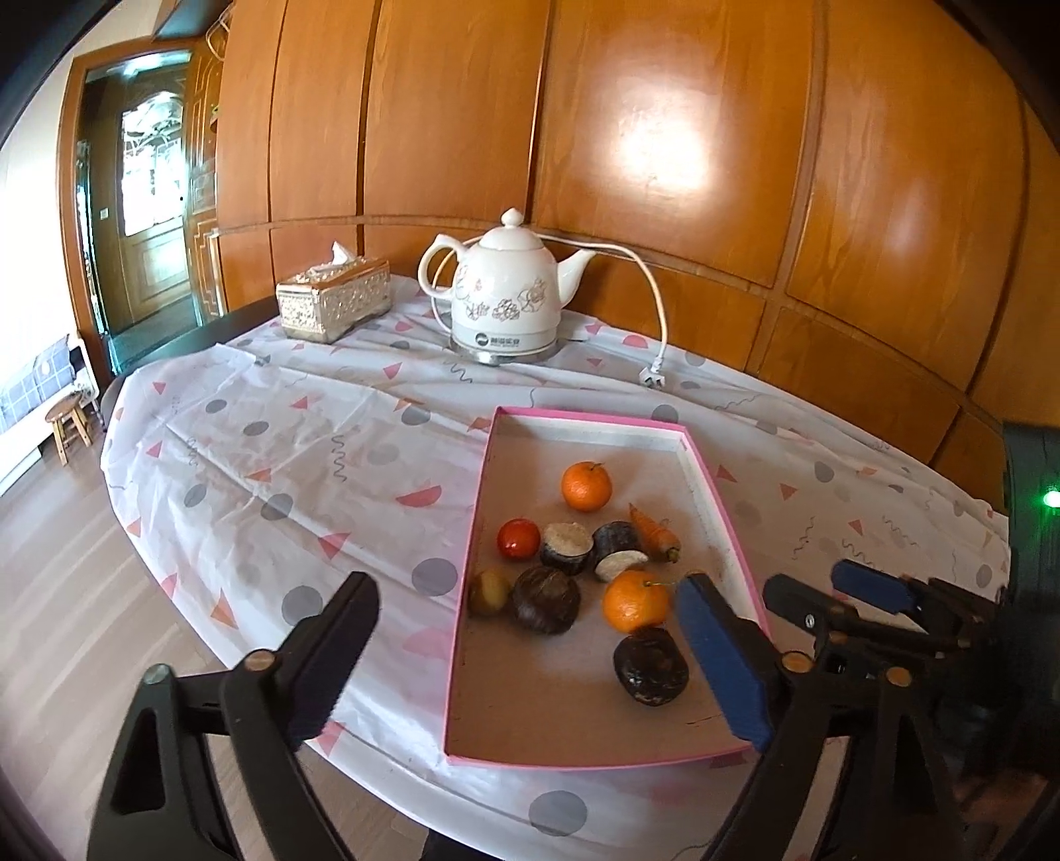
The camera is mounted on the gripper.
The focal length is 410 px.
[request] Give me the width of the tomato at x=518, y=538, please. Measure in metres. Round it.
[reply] Best guess: 0.03 m.
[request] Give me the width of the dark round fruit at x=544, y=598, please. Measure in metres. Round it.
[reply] Best guess: 0.04 m.
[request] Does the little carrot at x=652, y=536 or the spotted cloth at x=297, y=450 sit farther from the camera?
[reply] The spotted cloth is further.
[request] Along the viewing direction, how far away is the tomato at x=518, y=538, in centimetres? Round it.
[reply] About 26 cm from the camera.
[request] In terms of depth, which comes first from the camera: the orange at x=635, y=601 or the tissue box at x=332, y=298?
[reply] That would be the orange.
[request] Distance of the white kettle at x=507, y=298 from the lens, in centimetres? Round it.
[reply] Somewhere near 47 cm.
